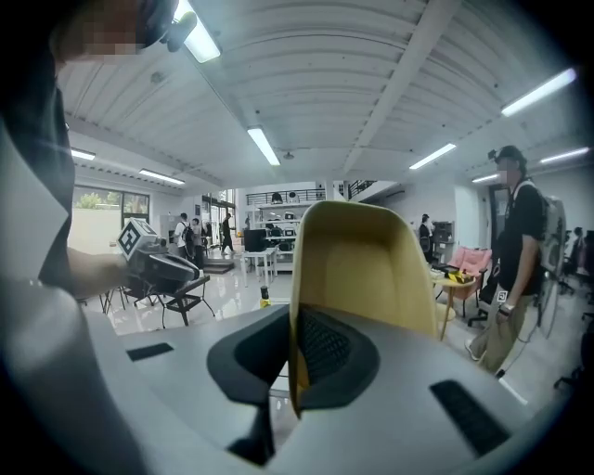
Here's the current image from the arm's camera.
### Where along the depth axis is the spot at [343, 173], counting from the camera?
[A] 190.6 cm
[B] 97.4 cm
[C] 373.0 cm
[C]

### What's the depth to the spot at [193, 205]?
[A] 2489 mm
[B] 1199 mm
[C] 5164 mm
[C]

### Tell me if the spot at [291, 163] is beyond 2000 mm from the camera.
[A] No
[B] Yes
[B]

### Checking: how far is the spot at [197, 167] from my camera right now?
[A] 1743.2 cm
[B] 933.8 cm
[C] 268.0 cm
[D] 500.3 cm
[C]

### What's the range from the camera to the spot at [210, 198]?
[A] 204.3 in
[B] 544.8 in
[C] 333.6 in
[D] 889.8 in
[A]

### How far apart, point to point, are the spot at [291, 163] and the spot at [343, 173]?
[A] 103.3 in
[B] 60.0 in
[B]

